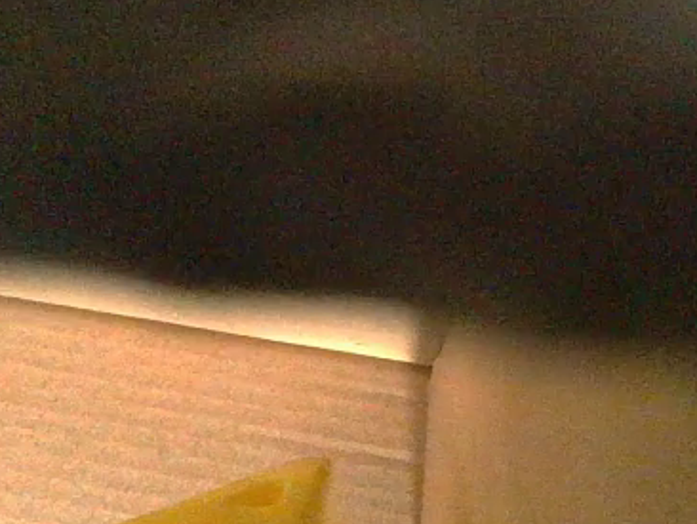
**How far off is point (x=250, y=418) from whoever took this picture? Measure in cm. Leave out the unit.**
15.6

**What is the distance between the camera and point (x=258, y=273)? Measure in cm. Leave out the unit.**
16.9

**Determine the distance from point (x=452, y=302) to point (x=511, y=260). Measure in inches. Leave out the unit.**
0.7

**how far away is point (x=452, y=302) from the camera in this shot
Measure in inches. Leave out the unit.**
6.5

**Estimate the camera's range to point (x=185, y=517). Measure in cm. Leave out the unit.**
7.8

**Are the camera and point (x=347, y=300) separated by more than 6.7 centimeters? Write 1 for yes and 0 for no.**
1

